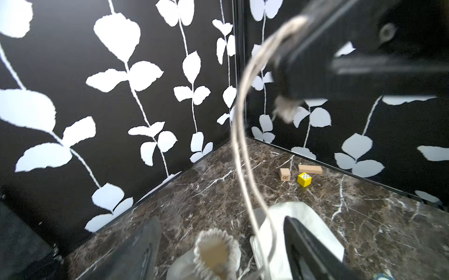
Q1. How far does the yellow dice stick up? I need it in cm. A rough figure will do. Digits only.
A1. 3

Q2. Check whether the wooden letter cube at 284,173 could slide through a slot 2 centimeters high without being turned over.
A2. no

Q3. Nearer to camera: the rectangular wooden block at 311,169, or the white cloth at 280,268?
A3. white cloth

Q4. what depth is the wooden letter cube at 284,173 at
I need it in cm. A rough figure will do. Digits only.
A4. 55

